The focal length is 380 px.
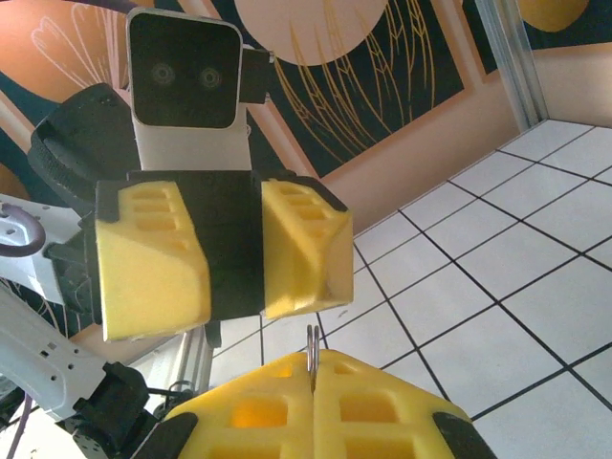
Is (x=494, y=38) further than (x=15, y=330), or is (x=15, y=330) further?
(x=494, y=38)

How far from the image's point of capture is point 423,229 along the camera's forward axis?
0.60 m

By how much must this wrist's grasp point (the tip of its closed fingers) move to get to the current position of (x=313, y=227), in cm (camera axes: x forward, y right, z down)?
(2.7, 0.0, -3.6)

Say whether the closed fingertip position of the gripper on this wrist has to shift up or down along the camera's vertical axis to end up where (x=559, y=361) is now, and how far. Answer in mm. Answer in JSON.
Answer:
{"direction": "down", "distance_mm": 76}

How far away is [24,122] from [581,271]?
2.628 ft

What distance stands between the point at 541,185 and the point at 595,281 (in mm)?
199

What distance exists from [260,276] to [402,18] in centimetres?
61.4

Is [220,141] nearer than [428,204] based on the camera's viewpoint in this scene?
Yes

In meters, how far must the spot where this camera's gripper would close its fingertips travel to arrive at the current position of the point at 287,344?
0.47

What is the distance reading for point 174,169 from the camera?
0.16 meters

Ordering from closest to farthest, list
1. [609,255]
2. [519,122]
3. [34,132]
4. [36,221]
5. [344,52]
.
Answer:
[34,132] → [36,221] → [609,255] → [344,52] → [519,122]

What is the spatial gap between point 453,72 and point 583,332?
49.9 centimetres

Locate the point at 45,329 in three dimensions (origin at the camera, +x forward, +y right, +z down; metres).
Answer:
(0.403, -0.280, 0.103)

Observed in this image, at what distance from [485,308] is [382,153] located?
0.37 m

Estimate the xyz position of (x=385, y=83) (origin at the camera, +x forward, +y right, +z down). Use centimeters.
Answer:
(65.7, 14.0, -26.1)

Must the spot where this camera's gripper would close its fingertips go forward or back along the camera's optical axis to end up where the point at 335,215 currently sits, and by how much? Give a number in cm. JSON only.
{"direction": "forward", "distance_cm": 3.7}

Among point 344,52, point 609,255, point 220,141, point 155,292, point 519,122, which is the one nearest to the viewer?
point 155,292

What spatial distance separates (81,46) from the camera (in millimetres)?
576

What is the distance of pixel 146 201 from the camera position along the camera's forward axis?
0.400 ft

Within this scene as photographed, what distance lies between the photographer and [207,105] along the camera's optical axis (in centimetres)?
15.8

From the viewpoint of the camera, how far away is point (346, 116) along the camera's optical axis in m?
0.67

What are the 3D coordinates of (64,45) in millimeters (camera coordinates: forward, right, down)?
(572, -369, -288)

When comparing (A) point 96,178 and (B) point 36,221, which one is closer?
(A) point 96,178

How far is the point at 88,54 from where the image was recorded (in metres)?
0.58

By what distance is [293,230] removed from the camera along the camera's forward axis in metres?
0.12

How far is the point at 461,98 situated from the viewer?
26.79 inches

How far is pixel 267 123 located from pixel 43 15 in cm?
36.2
